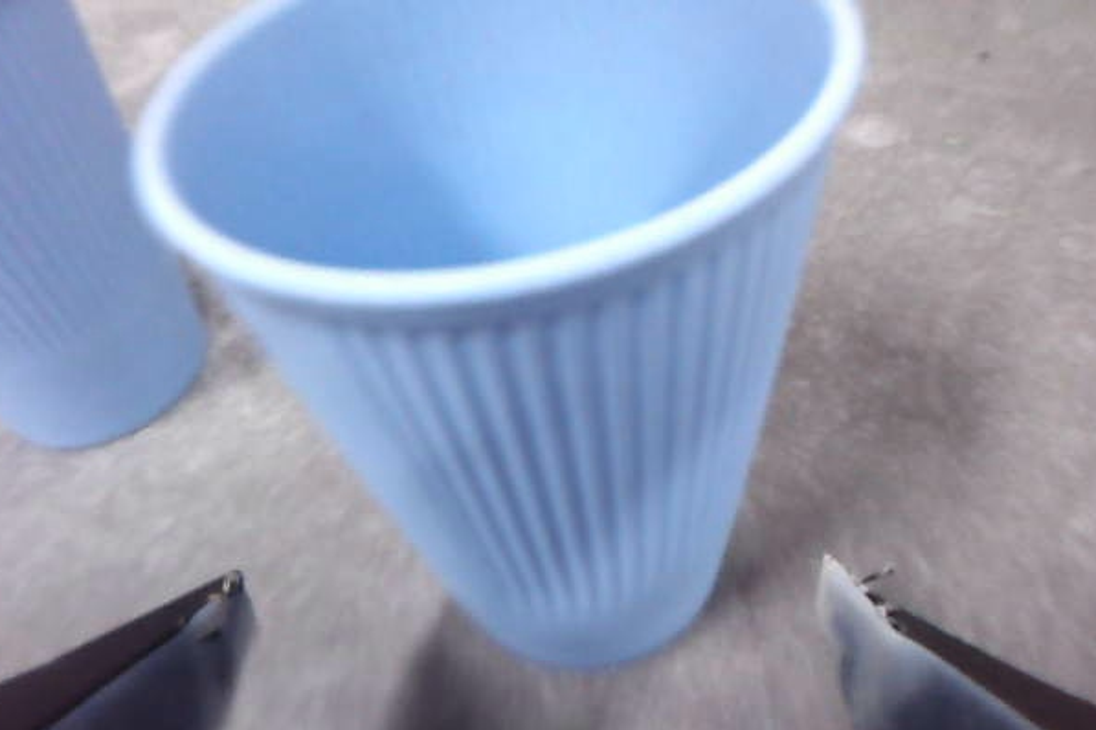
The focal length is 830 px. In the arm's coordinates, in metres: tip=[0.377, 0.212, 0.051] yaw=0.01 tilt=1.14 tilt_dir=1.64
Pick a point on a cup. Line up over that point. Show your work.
Cup: pixel (551, 420)
Going straight down, the gripper lands at: (544, 597)
Gap right in the picture: about 0.006 m
Gap up in the picture: about -0.010 m, ignoring height (the point only appears above the landing spot because of the viewpoint)
Picture right, in the arm's axes = (cos(yaw), sin(yaw)) = (cos(0.01), sin(0.01)) = (1.000, 0.010)
Picture up, in the arm's axes = (-sin(yaw), cos(yaw)) = (-0.010, 1.000)
Move = gap right * picture right + gap up * picture up = 0.006 * (1.000, 0.010) + (-0.010) * (-0.010, 1.000) = (0.006, -0.010) m
Target = tip + move = (0.377, 0.212) + (0.006, -0.010) = (0.383, 0.202) m
Length of the move = sqrt(0.006^2 + (-0.010)^2) = 0.012 m
Lined up to begin with (within 0.02 m)? 0.012 < 0.02, so yes
